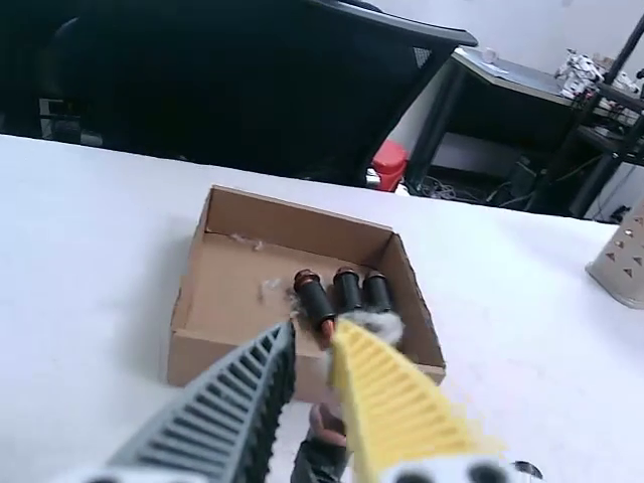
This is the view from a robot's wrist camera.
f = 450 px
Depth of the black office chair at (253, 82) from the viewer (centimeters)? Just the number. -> 60.2
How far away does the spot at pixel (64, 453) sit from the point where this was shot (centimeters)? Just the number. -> 21.6
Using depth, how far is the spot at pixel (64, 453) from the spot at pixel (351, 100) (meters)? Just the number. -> 0.559
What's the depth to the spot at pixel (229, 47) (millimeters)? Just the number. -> 560
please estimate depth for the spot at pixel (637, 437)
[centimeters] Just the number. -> 32.7
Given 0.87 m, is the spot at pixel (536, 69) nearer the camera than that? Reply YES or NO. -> NO.
